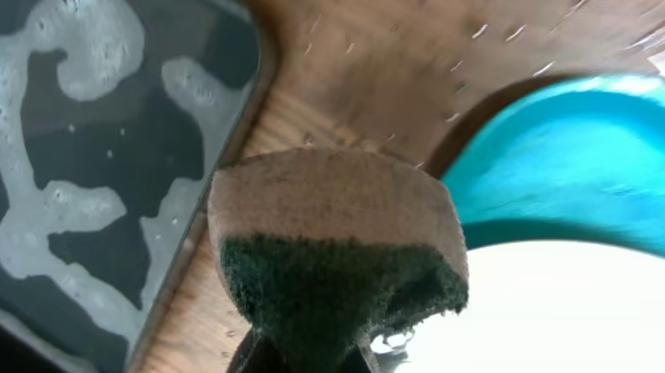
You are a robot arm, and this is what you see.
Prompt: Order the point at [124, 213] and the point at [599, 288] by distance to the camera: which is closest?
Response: It looks like the point at [599, 288] is nearer.

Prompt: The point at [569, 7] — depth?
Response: Estimated at 16.3 cm.

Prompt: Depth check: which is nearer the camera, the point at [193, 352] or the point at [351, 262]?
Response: That's the point at [351, 262].

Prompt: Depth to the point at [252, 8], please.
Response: 18.6 cm or so.

